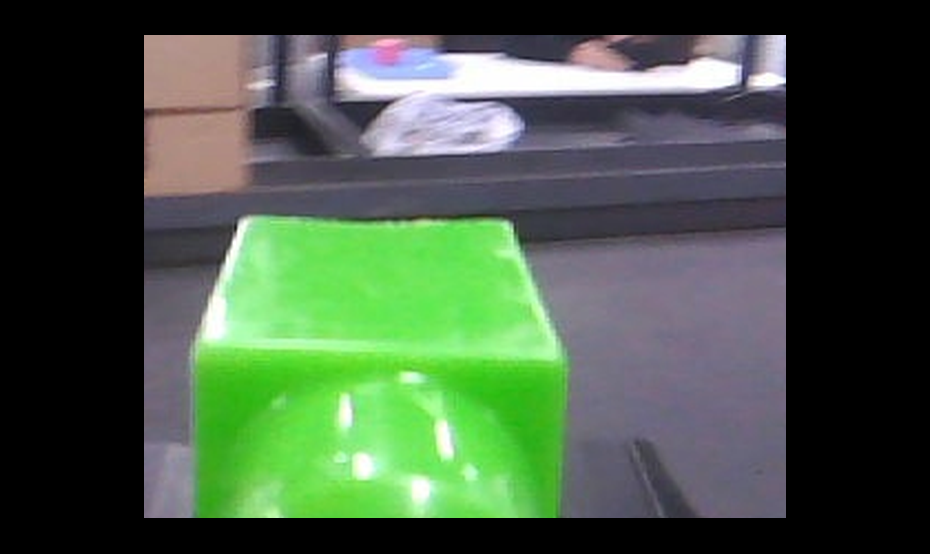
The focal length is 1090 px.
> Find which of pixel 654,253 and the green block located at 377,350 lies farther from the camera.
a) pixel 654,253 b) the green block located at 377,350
a)
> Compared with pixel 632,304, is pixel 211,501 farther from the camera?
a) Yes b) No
b)
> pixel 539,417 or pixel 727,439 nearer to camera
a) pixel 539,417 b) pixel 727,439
a)
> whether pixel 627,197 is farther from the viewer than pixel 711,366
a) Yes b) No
a)
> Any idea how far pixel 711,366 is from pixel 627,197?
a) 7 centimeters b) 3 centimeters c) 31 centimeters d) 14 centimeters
c)
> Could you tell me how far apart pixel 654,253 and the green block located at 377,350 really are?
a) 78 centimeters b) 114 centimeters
b)
